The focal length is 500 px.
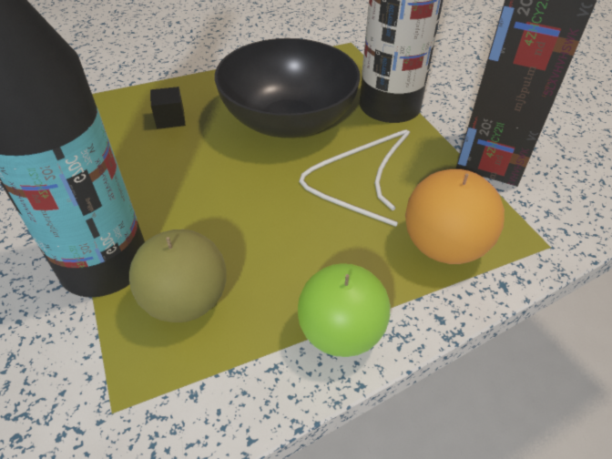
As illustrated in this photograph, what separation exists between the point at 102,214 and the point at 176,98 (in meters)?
0.235

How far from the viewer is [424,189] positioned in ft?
1.363

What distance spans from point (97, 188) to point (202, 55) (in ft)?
1.299

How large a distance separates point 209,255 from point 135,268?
0.054 metres

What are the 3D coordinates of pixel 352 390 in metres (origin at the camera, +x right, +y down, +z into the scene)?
(0.034, 0.118, 0.368)

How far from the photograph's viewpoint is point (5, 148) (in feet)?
1.011

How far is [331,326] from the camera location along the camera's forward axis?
344mm

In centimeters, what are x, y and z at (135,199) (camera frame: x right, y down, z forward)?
(-16.8, -2.9, 50.1)

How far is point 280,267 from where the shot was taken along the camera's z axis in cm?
44.4

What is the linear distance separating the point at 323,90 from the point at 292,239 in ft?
0.757

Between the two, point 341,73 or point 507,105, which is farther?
point 341,73

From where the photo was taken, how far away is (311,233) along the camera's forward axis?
0.471m

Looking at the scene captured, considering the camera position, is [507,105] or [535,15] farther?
[507,105]

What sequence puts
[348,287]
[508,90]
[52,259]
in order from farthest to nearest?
1. [508,90]
2. [52,259]
3. [348,287]

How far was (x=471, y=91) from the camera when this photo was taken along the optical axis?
0.636 m

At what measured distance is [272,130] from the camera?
20.54 inches

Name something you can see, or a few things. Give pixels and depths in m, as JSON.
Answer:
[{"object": "block", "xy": [167, 107], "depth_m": 0.561}, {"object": "bowl", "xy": [287, 86], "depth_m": 0.621}]

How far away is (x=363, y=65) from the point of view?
571mm
